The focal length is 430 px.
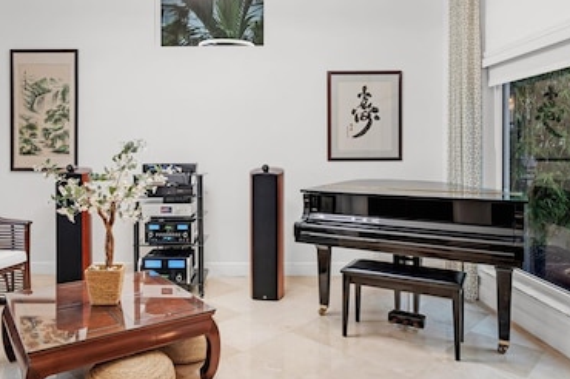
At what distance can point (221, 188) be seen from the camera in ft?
14.7

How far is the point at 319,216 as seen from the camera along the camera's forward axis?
3436 millimetres

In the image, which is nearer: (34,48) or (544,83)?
(544,83)

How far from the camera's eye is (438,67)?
14.8ft

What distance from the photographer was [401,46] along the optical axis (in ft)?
14.7

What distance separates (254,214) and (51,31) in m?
2.89

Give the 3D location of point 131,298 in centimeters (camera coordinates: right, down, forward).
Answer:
(-94, 65, 257)

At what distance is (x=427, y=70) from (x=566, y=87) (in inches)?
58.5

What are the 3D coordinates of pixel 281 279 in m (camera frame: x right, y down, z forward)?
(-0.05, 0.79, 3.92)

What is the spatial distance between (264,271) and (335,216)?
2.98 ft

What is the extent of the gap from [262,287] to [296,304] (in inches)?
12.8

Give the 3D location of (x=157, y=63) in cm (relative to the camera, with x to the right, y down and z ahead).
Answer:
(-134, -132, 430)

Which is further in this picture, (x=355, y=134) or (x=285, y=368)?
(x=355, y=134)

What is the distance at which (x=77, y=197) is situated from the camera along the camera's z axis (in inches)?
89.8

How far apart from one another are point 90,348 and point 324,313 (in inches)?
78.8

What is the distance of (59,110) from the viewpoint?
4224 millimetres

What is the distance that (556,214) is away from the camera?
342cm

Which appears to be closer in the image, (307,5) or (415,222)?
(415,222)

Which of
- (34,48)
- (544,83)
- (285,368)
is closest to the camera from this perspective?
(285,368)

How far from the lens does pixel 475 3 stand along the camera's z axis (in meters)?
3.82

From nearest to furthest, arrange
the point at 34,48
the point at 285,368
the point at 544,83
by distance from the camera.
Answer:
the point at 285,368, the point at 544,83, the point at 34,48

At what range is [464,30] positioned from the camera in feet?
12.8

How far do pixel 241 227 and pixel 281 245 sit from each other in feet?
2.68
